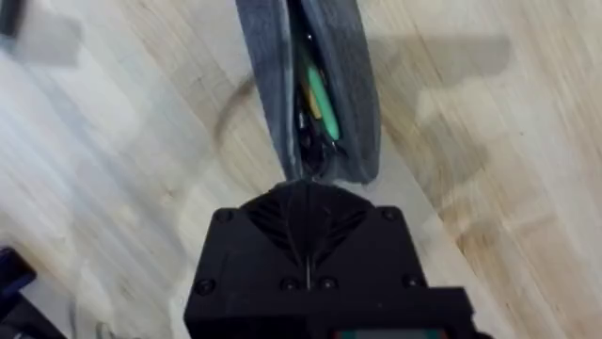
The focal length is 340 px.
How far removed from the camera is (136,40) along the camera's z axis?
0.994 feet

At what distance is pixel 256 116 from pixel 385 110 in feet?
0.381

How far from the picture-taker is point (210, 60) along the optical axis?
0.304 meters

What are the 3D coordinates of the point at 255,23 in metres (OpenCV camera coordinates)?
(-0.035, -0.099, 0.239)

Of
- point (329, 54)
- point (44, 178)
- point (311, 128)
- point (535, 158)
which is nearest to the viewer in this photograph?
point (329, 54)

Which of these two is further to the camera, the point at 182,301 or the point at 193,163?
the point at 182,301

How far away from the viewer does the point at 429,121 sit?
0.999 ft

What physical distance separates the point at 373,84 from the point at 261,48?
0.087 metres

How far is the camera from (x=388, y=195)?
0.329 metres

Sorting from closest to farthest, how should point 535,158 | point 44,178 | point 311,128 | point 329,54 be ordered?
point 329,54
point 311,128
point 535,158
point 44,178

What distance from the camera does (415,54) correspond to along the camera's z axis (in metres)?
0.289

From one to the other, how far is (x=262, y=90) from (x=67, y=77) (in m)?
0.197

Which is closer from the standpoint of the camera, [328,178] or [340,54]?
[340,54]

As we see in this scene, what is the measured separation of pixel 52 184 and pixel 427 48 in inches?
15.21

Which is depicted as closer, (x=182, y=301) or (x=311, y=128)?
(x=311, y=128)

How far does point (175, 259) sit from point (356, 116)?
0.255 m

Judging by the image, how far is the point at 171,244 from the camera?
0.365m

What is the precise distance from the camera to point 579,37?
0.276 metres

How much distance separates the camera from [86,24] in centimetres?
30.2

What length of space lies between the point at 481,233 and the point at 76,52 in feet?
1.356

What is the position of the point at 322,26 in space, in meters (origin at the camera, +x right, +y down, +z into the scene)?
(0.011, -0.087, 0.217)

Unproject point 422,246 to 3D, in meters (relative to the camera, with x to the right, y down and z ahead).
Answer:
(0.117, 0.081, 0.342)

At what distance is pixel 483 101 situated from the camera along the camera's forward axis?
29.6 cm
